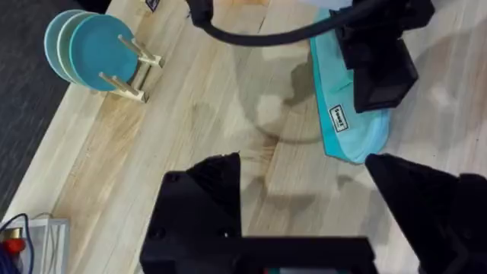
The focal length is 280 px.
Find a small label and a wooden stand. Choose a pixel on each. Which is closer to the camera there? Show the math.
Small label: pixel (337, 114), depth ≈ 35.0 cm
Wooden stand: pixel (125, 90), depth ≈ 45.6 cm
Comparison: 35.0 < 45.6
Closer: small label
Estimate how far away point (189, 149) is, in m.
0.43
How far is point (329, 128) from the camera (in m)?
0.36
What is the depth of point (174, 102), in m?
0.46
